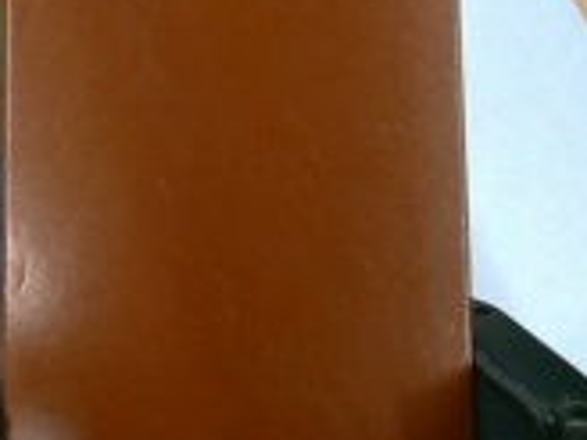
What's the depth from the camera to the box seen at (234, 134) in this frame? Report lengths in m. Roughly 0.081 m
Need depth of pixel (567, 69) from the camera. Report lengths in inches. Roughly 17.5 in
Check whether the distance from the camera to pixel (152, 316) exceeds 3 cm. Yes
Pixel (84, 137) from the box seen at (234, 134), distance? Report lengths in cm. Roughly 1.5 cm
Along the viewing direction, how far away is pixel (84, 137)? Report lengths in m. Roughly 0.078 m
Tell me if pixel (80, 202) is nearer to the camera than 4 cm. No
